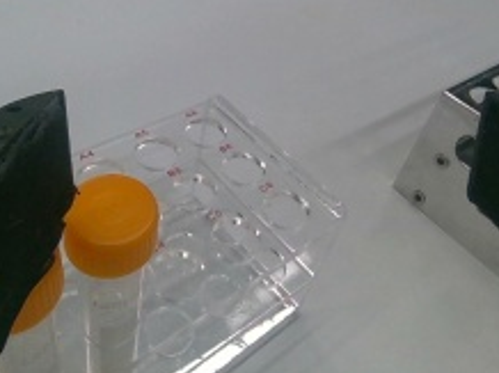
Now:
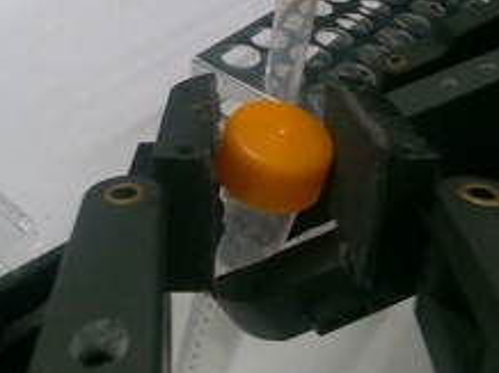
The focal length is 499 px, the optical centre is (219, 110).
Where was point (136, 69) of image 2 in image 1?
[337, 85]
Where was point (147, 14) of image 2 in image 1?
[343, 35]
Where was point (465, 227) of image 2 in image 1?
on the gripper
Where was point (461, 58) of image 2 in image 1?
out of view
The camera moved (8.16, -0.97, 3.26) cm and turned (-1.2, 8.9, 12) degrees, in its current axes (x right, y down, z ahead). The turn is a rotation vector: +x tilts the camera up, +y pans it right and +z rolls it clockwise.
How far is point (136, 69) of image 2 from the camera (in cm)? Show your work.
Same point in image 1: (337, 85)
Lens distortion: small
With the camera's turn undone = (337, 85) rotated by (1.2, -8.9, -12) degrees = (249, 60)
Shift in x = 249 - 136 = 113 px
Pixels from centre = 249 - 219 = 30 px
Depth = (focal length * move right - pixels from centre * move ahead) / shift = (499 * 8.16 - 30 * 3.26) / 113 = (4071.84 - 97.8) / 113 = 3974.04 / 113 = 35.2 cm
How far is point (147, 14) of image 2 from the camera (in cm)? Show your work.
Same point in image 1: (343, 35)
Lens distortion: small
With the camera's turn undone = (343, 35) rotated by (1.2, -8.9, -12) degrees = (245, 10)
Shift in x = 245 - 147 = 98 px
Pixels from centre = 245 - 219 = 26 px
Depth = (focal length * move right - pixels from centre * move ahead) / shift = (499 * 8.16 - 26 * 3.26) / 98 = (4071.84 - 84.76) / 98 = 3987.08 / 98 = 40.7 cm
